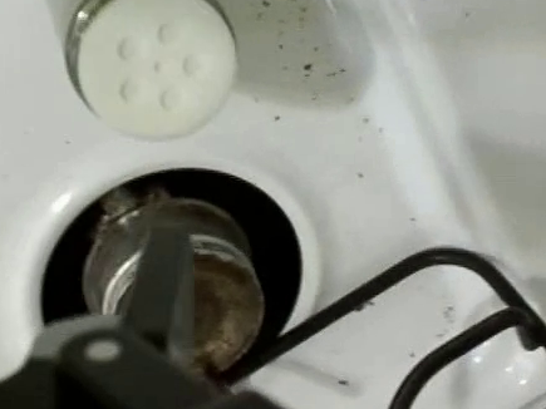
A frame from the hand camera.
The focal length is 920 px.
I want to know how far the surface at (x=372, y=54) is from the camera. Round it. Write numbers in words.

Thirteen inches

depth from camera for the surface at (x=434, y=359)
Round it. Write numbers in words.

Fifteen inches

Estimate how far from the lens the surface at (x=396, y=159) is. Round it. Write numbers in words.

Fourteen inches

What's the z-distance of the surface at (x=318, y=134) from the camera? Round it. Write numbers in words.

Thirteen inches

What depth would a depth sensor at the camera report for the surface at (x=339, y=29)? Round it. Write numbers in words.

Thirteen inches

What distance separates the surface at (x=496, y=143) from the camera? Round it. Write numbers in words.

Fourteen inches

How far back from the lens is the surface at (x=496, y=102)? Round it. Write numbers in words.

Thirteen inches

